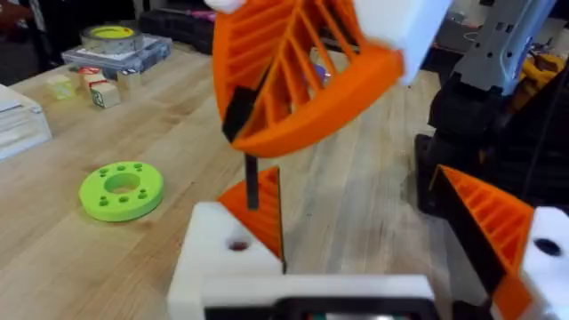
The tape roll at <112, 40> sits 62.2 centimeters from the camera.
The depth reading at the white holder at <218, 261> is 9.9 centimeters.
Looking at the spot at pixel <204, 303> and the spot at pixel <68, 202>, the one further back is the spot at pixel <68, 202>.
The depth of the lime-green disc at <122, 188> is 38.9 centimeters.
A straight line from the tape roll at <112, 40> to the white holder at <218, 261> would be 66.2 centimeters long.
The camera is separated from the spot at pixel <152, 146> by 47.0 centimeters.
